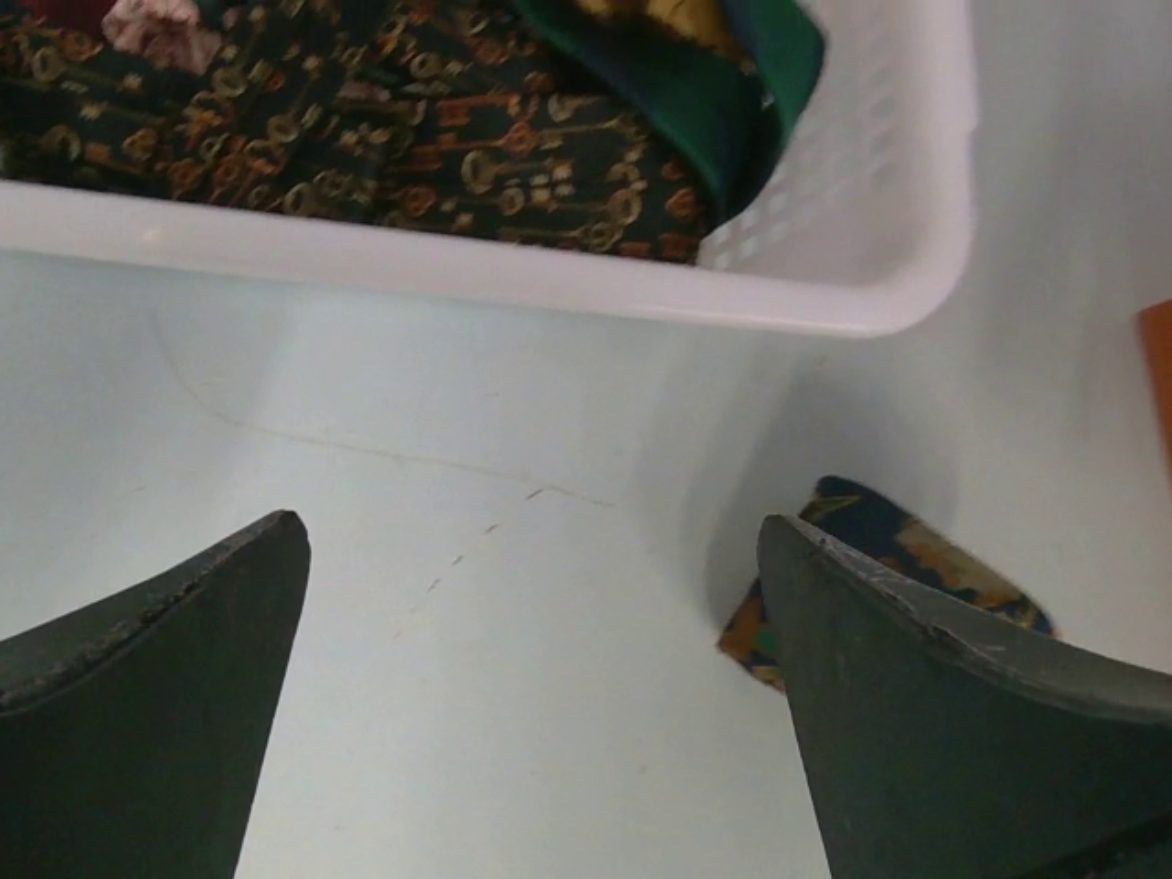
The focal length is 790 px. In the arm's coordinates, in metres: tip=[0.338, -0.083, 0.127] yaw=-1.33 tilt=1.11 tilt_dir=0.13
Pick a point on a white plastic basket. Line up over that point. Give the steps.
White plastic basket: pixel (837, 260)
Going straight down, the gripper lands at: (447, 569)
Error right in the image: about 0.101 m
Error up in the image: about 0.085 m
Image right, in the arm's axes = (cos(yaw), sin(yaw)) = (cos(-1.33), sin(-1.33)) = (0.238, -0.971)
Image up, in the arm's axes = (-sin(yaw), cos(yaw)) = (0.971, 0.238)
Move = error right * image right + error up * image up = 0.101 * (0.238, -0.971) + 0.085 * (0.971, 0.238) = (0.107, -0.078) m
Goal = tip + move = (0.338, -0.083) + (0.107, -0.078) = (0.445, -0.161) m
Length of the move = sqrt(0.107^2 + (-0.078)^2) = 0.132 m
Lined up to begin with (within 0.02 m)? 0.132 >= 0.02, so no
